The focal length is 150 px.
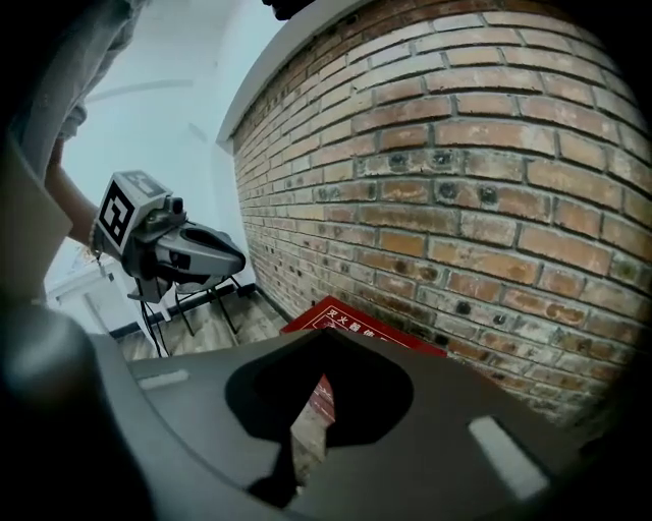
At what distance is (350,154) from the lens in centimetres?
36.7

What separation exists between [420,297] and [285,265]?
680 millimetres

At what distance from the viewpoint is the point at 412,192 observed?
0.961 feet

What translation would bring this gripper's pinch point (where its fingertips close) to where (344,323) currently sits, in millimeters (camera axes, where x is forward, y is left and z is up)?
(269, -55, -123)

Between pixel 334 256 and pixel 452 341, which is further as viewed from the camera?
pixel 334 256

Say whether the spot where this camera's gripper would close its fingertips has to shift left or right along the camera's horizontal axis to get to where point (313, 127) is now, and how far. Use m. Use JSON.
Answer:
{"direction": "left", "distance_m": 0.035}

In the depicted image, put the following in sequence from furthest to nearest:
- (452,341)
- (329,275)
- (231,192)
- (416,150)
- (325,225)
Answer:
(231,192) > (329,275) > (325,225) > (452,341) > (416,150)

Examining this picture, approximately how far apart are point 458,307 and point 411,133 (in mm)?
396

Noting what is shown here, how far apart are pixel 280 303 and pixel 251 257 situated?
556 mm

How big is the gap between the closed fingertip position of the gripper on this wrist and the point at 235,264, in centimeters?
12.9

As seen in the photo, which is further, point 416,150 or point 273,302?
point 273,302

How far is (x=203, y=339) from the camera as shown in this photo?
88.7cm

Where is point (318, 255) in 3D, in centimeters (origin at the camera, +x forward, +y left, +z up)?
(59.3, 3.0, -0.2)

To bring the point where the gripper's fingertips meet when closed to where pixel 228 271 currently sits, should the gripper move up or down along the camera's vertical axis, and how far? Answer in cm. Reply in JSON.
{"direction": "up", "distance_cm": 3.4}

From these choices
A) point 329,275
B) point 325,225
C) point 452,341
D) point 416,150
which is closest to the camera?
point 416,150

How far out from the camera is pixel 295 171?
0.547m

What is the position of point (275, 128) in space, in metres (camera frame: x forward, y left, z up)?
(0.563, 0.230, 0.577)

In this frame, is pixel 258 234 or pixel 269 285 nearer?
pixel 258 234

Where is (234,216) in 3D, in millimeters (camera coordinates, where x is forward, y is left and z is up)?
(1230, 813, 349)

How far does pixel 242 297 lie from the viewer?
1.404 metres

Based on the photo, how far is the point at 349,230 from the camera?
446 millimetres

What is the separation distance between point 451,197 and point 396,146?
0.532ft

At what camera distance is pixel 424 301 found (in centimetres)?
33.6

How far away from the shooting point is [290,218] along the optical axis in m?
0.670

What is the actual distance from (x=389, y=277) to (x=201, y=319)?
1548 mm

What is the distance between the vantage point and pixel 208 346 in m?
0.836

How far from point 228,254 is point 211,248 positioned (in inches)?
0.88
